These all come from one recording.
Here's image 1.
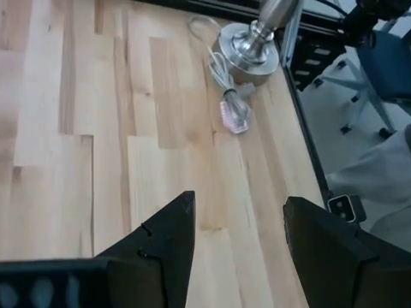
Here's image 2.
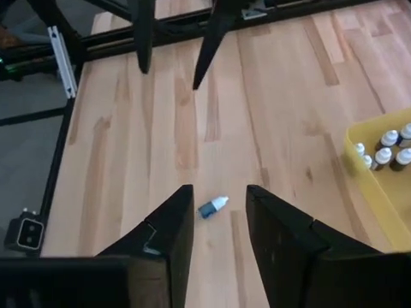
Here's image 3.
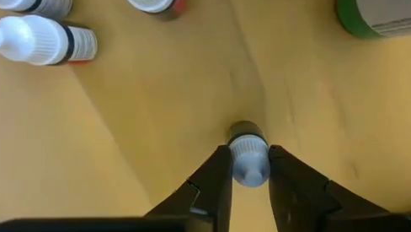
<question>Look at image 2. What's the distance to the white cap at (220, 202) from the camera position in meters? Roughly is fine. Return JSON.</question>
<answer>{"answer_m": 0.43}</answer>
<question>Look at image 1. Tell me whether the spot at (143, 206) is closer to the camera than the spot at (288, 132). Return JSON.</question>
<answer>{"answer": true}</answer>
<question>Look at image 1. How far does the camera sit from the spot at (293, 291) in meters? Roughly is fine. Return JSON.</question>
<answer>{"answer_m": 0.38}</answer>
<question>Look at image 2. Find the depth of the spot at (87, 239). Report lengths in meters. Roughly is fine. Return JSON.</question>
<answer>{"answer_m": 0.45}</answer>
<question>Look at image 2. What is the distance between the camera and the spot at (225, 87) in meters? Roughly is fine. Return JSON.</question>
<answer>{"answer_m": 0.55}</answer>
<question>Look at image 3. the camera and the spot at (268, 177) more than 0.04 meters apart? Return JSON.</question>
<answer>{"answer": true}</answer>
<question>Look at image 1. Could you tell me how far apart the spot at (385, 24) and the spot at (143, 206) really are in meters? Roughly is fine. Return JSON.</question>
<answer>{"answer_m": 2.15}</answer>
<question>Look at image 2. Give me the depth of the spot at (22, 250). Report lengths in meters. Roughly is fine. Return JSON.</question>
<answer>{"answer_m": 0.43}</answer>
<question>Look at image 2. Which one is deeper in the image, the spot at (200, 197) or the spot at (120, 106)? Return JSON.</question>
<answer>{"answer": "spot at (120, 106)"}</answer>
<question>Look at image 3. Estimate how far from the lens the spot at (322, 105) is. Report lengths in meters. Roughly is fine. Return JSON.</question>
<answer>{"answer_m": 0.14}</answer>
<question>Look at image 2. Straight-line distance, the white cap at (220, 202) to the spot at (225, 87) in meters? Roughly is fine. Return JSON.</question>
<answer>{"answer_m": 0.24}</answer>
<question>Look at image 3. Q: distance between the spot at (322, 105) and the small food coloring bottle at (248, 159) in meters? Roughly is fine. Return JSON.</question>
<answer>{"answer_m": 0.06}</answer>
